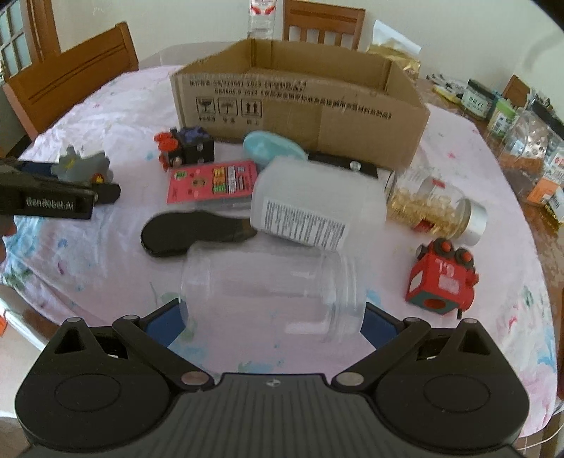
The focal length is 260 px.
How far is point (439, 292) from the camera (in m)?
0.143
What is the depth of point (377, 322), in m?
0.106
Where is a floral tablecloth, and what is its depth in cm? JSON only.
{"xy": [106, 275], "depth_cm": 16.8}
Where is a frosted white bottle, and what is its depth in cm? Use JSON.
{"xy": [314, 208], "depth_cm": 15.4}
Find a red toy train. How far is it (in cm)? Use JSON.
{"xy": [441, 282], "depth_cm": 14.6}
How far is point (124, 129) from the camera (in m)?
0.280
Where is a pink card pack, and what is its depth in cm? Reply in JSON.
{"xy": [213, 181], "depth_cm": 21.3}
